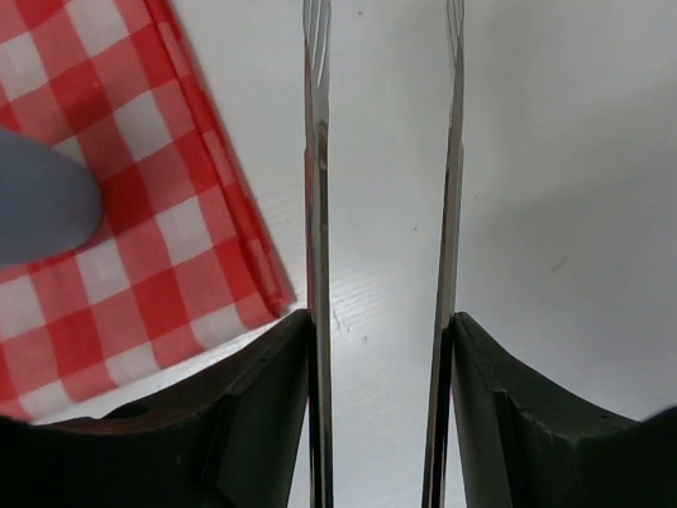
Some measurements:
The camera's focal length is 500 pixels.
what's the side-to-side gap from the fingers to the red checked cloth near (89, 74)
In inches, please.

left 6.7 in

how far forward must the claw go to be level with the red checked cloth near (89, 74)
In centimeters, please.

17.7 cm

